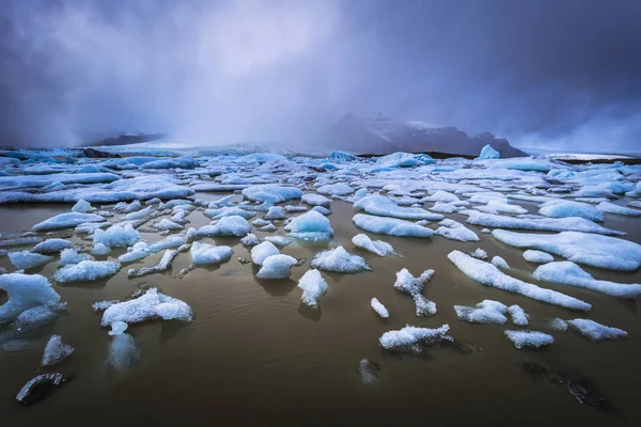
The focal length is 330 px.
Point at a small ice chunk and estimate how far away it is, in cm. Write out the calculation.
Location: (511, 283)
Edge pixels: (448, 257), (587, 310)
Apparent size = sqrt((587 - 448)**2 + (310 - 257)**2) = 149 px
True size ~ 163.5 cm
Distance = focal length * true size / apparent size = 330 * 163.5 / 149 = 362.1 cm
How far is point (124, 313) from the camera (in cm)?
291.2
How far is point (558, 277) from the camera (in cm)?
367.3
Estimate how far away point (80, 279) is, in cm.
350.3
